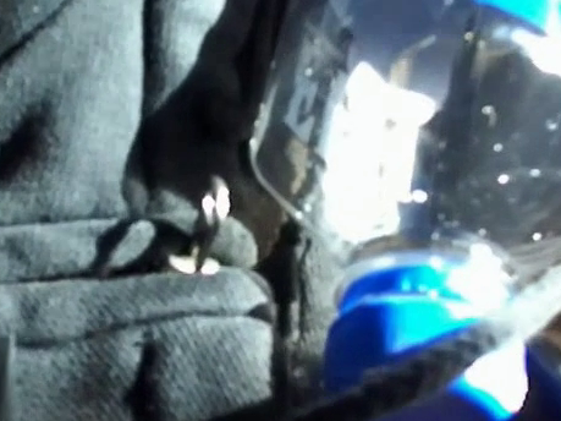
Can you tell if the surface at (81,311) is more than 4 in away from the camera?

Yes.

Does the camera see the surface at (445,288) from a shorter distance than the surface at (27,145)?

Yes.

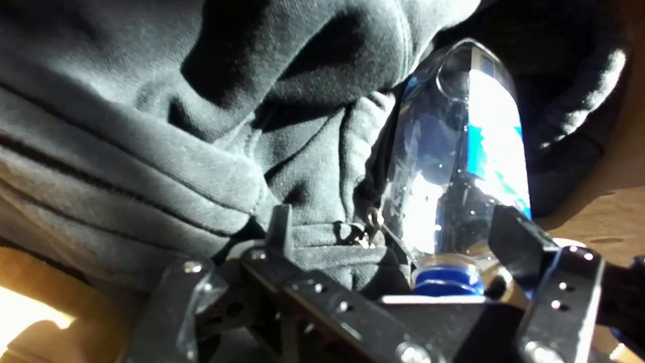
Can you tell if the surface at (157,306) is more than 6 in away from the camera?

No.

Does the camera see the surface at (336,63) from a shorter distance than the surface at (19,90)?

No.

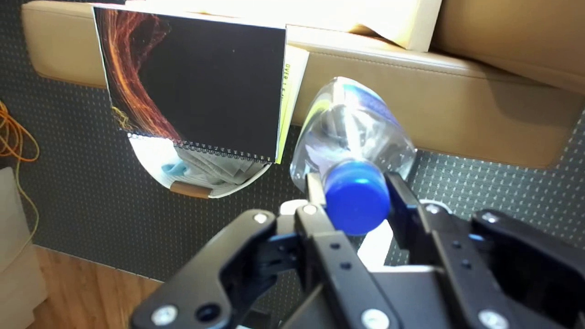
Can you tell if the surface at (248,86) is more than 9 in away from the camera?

Yes.

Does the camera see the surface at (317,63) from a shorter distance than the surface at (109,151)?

Yes.

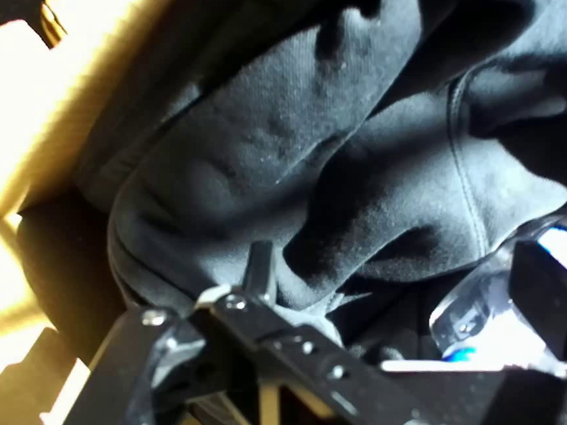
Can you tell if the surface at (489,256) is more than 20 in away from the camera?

No.

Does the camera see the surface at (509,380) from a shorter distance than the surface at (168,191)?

Yes.

